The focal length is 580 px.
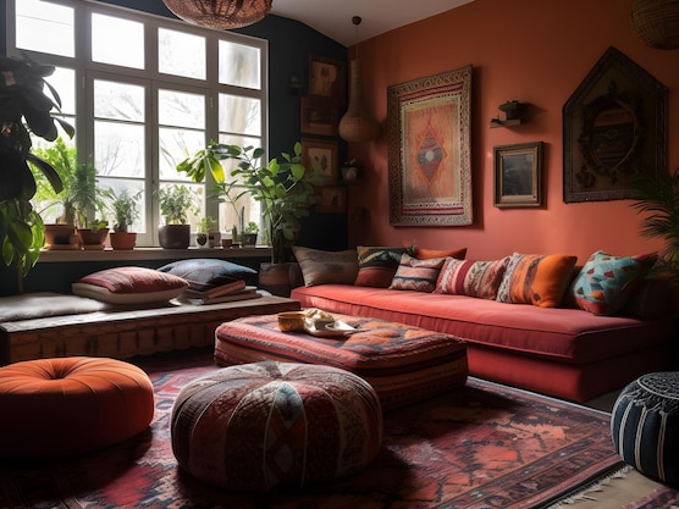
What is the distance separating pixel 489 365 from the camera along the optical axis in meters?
3.55

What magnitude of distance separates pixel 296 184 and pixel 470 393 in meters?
3.03

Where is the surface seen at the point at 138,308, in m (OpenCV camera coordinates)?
(-1.41, 0.38, 4.12)

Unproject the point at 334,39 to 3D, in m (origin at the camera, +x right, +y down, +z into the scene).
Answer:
(-0.06, -2.29, 6.22)

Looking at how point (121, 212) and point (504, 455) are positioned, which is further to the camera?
point (121, 212)

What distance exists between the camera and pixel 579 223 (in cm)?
431

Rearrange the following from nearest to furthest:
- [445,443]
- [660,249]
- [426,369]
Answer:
[445,443] < [426,369] < [660,249]

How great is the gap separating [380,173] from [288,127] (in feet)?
3.44

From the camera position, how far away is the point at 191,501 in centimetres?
198

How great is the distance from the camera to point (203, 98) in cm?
546

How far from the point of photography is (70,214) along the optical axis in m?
4.54

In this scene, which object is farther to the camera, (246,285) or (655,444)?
(246,285)

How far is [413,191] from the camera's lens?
5650 mm

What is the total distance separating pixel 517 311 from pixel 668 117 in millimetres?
1660

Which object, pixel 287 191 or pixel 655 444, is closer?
pixel 655 444

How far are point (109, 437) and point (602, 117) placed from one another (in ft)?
12.3

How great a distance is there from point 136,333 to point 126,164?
184cm

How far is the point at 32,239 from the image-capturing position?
154 inches

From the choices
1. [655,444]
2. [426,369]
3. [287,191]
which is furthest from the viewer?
[287,191]

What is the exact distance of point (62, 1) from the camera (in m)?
4.69

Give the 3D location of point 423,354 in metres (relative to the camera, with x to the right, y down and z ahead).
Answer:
(0.43, 0.52, 3.02)

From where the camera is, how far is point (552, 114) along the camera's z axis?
447 centimetres

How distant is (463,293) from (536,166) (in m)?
1.15
